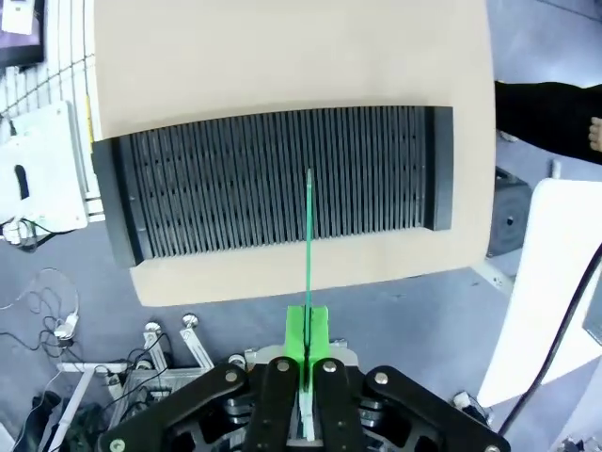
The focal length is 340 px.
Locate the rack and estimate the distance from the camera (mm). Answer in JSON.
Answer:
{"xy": [235, 178], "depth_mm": 428}

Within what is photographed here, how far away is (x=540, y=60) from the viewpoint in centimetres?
127.8

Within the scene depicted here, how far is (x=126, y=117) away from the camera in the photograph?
0.400 metres

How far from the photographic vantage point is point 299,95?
0.422 meters

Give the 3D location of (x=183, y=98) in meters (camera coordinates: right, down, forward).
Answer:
(-0.155, -0.181, 0.403)

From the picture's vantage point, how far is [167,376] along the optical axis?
1.467 metres

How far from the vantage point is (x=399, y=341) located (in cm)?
170.2

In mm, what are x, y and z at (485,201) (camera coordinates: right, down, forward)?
(315, -56, 510)

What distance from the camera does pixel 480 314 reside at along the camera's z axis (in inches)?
67.93

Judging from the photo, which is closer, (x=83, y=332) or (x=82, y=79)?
(x=82, y=79)

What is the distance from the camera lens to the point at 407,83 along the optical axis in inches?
16.98

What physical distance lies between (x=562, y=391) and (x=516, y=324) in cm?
272.0

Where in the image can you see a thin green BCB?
(308, 235)

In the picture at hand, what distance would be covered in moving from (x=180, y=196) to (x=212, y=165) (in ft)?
0.198

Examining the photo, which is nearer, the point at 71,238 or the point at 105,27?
the point at 105,27

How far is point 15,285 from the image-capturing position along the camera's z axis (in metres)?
1.334

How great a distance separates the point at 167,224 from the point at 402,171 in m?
0.334

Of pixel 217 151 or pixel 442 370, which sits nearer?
pixel 217 151

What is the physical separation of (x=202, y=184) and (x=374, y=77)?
0.906 feet
